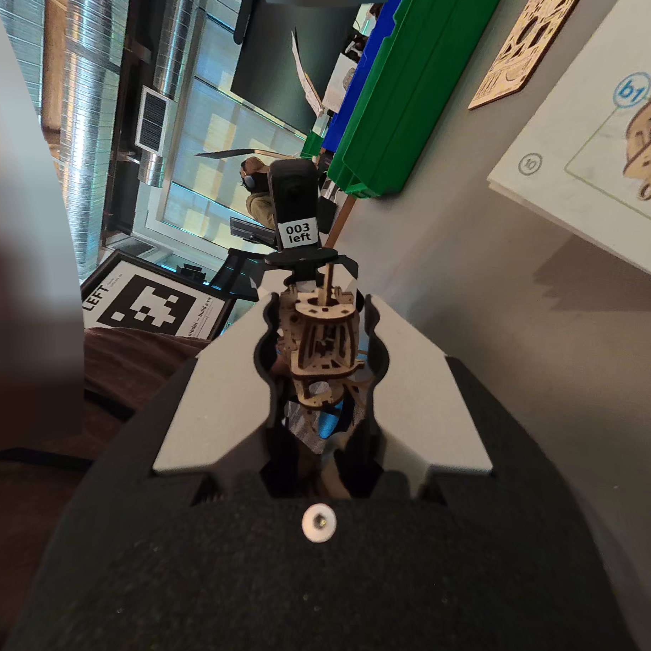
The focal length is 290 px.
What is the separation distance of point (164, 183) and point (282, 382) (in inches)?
220.43

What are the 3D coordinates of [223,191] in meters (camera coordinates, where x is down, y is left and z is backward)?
(-2.317, 1.768, -4.969)

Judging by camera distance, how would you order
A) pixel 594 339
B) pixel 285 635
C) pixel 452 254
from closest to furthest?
1. pixel 285 635
2. pixel 594 339
3. pixel 452 254

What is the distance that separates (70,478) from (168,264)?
529.4 cm

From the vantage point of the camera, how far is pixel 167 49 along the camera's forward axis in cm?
342.2

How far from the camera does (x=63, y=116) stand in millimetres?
2604

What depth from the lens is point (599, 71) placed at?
0.083m

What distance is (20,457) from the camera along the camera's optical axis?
0.255 meters

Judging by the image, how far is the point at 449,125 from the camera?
0.364 m

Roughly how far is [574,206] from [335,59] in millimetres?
4002

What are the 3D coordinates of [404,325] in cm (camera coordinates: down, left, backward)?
(0.0, -3.0, -10.9)

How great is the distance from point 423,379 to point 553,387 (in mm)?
95

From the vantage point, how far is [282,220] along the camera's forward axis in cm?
28.3

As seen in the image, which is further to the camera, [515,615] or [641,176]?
[641,176]

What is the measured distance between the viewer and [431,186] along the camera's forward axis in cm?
34.7

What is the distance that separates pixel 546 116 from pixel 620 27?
0.022 meters

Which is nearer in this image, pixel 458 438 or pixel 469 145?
pixel 458 438

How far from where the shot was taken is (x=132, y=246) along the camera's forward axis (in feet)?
14.737

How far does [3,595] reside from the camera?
0.660ft

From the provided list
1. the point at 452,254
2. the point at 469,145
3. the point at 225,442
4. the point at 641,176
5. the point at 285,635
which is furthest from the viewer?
the point at 469,145

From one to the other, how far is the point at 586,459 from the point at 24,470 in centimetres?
41.2

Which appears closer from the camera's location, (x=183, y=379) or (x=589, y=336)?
(x=183, y=379)

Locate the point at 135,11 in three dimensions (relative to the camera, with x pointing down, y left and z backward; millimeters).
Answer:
(-3399, 2059, -3105)
